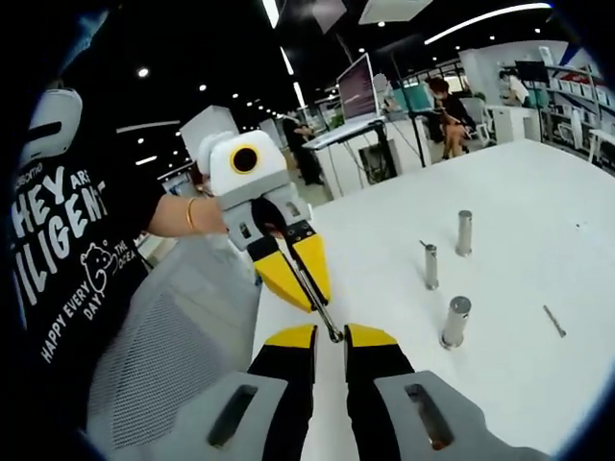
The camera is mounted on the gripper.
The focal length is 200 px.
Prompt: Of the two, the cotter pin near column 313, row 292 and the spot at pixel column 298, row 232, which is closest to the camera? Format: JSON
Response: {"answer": "cotter pin near column 313, row 292"}

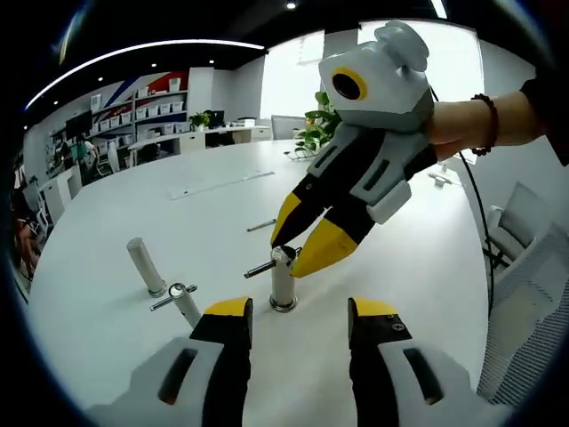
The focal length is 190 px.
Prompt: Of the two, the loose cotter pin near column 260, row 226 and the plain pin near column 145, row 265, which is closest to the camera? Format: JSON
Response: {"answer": "plain pin"}

